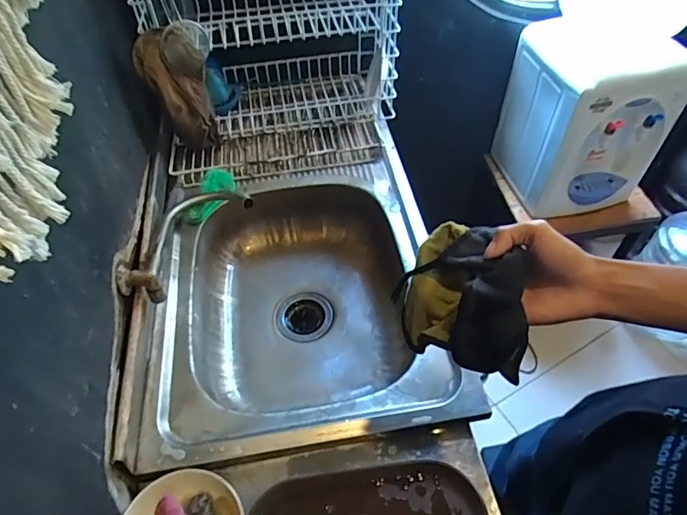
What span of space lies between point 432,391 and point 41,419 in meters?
0.486

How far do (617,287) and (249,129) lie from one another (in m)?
0.832

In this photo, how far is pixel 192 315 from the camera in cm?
79.4

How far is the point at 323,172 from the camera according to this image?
995 millimetres

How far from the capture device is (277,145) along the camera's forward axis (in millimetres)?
1036

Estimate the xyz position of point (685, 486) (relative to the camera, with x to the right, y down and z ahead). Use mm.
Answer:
(273, 183, 377)

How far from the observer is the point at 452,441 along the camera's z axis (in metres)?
0.658

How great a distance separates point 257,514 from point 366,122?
796 millimetres

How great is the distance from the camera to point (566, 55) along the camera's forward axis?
146.0 cm

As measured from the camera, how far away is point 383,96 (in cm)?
106.3

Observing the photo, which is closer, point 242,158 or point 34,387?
point 34,387

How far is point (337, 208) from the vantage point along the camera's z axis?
1006 millimetres

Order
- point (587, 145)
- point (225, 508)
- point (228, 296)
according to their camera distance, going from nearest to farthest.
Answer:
1. point (225, 508)
2. point (228, 296)
3. point (587, 145)

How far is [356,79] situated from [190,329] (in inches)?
29.22

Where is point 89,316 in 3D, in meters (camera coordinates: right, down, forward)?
(-0.319, 0.075, 0.592)

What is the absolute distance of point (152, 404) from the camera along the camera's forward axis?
2.233ft

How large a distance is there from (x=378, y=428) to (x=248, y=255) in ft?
1.622

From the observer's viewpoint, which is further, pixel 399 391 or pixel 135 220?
pixel 135 220

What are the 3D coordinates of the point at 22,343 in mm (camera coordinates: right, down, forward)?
(-301, 81, 443)

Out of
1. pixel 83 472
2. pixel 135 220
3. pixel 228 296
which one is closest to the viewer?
pixel 83 472

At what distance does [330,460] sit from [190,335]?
304 mm

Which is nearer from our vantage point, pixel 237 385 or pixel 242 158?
pixel 237 385
